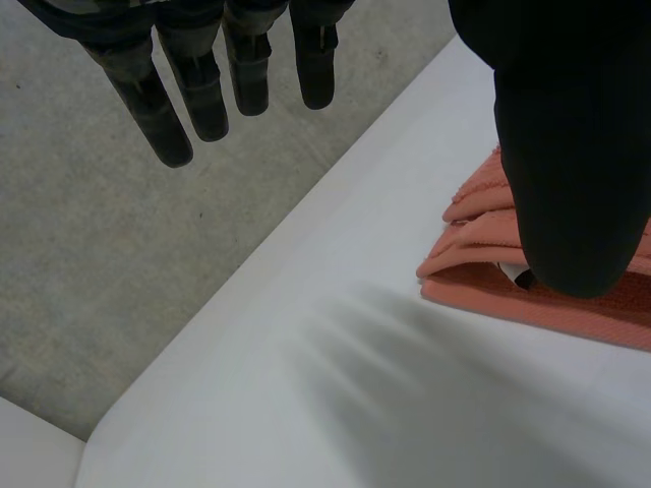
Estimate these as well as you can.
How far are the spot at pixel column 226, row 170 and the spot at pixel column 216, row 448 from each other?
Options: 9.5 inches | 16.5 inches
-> 16.5 inches
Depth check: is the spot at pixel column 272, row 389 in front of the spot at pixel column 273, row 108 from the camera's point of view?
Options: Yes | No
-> Yes
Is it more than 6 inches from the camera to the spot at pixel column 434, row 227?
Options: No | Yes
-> Yes
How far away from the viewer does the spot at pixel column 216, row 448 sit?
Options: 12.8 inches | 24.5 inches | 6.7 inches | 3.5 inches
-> 12.8 inches
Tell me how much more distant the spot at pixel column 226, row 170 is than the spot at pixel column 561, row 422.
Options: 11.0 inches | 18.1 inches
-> 18.1 inches
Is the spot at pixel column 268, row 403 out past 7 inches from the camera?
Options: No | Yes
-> Yes
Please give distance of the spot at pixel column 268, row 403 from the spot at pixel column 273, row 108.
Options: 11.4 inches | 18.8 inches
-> 18.8 inches
